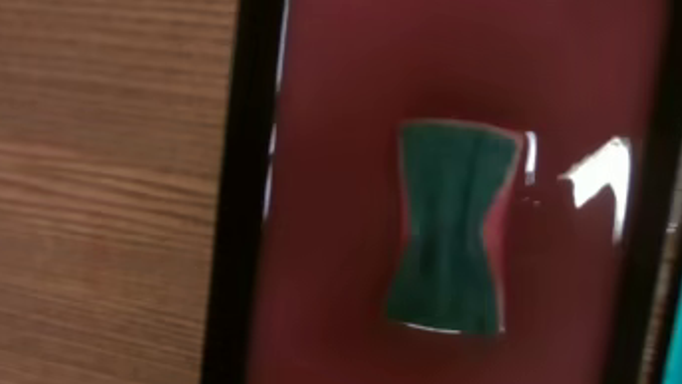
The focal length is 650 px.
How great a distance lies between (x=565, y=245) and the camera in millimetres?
286

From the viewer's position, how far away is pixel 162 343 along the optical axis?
1.129 feet

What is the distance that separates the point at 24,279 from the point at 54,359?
0.04m

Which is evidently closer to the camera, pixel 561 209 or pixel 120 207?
pixel 561 209

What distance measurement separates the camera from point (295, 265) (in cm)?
31.9

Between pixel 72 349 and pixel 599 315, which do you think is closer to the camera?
pixel 599 315

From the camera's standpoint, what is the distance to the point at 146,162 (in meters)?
0.34

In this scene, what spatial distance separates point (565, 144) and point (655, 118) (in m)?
0.04

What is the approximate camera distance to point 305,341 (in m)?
0.32

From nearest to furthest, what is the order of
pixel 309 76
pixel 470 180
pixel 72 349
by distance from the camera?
1. pixel 470 180
2. pixel 309 76
3. pixel 72 349

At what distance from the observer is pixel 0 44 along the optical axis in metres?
0.35

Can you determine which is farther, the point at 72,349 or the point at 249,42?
the point at 72,349

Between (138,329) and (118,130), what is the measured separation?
0.10 meters

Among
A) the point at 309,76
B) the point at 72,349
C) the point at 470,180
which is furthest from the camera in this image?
the point at 72,349

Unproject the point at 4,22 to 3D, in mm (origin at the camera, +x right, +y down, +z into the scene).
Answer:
(-169, -86, 353)

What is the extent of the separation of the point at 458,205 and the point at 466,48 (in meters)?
0.07

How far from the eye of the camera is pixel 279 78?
0.31m

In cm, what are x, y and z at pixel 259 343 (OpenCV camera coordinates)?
(-3.9, 7.5, 32.7)

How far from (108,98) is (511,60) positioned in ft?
0.66

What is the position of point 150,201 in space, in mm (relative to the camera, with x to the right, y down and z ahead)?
(-95, 5, 340)

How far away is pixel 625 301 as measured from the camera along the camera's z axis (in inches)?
11.02

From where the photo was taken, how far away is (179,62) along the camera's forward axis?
330mm

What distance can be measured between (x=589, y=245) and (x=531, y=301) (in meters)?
0.04
